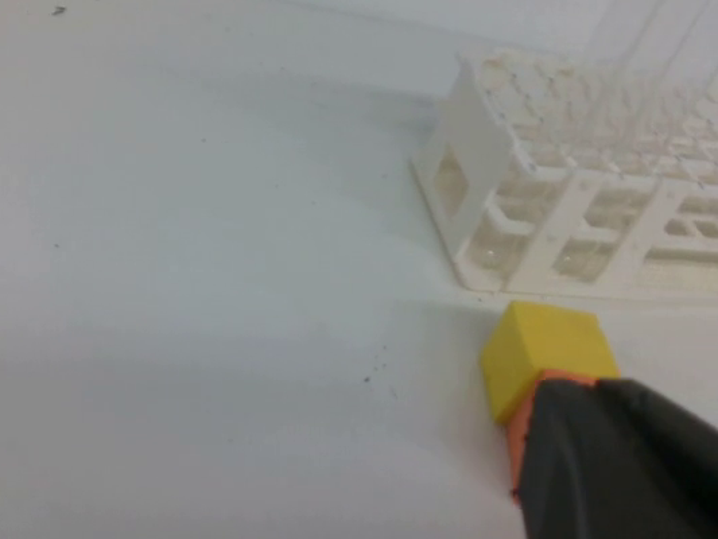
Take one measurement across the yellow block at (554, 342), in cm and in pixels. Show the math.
Physical size ≈ 4.5 cm
Opposite edges: (484, 372), (598, 325)
Size in pixels = sqrt((598 - 484)^2 + (372 - 325)^2) = 123 px
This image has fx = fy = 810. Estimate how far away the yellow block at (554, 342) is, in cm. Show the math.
Distance = focal length * physical size / size in pixels = 810 * 4.5 / 123 = 29.6 cm
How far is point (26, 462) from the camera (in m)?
0.249
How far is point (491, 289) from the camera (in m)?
0.355
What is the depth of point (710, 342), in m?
0.357
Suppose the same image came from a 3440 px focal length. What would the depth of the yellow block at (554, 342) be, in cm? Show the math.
Distance = focal length * physical size / size in pixels = 3440 * 4.5 / 123 = 125.9 cm
